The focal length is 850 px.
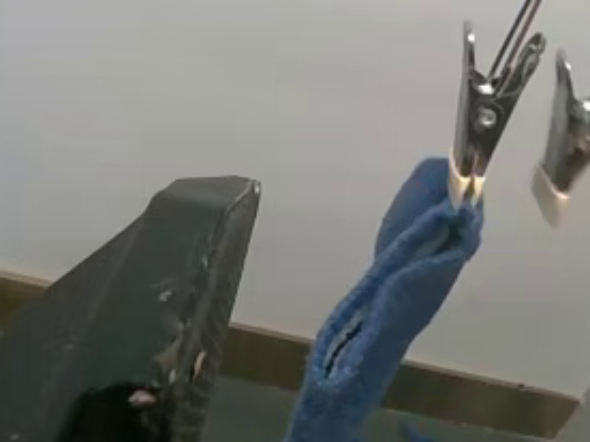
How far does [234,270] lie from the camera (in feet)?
0.298

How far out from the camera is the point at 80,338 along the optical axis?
0.225 ft

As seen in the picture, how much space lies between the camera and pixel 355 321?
0.285 meters

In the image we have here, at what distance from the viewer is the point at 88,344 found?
68 mm

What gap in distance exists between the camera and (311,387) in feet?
0.958

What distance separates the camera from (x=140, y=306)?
2.78 inches

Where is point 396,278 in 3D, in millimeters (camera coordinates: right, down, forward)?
(33, 19, 271)

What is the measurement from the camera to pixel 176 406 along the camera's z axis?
67 mm

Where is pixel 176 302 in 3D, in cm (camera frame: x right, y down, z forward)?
(-1.0, 0.7, 7.1)

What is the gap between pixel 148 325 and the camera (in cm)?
6.9

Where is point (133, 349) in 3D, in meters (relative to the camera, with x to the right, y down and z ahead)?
(-0.012, 0.010, 0.067)

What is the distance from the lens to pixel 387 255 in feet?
0.923
